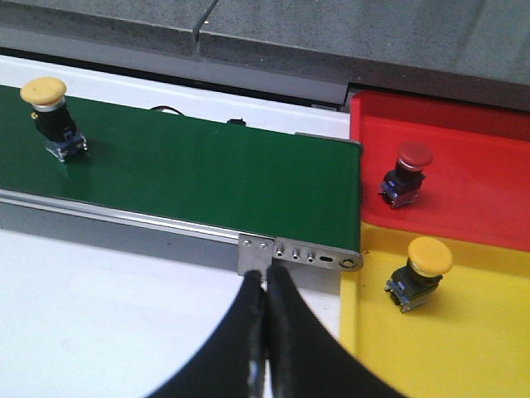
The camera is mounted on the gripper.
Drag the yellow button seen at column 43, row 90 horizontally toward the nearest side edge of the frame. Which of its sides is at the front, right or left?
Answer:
left
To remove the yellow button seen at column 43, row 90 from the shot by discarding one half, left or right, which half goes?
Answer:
left
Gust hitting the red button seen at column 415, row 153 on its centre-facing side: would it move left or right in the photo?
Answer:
right
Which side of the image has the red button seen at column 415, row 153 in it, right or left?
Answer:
right
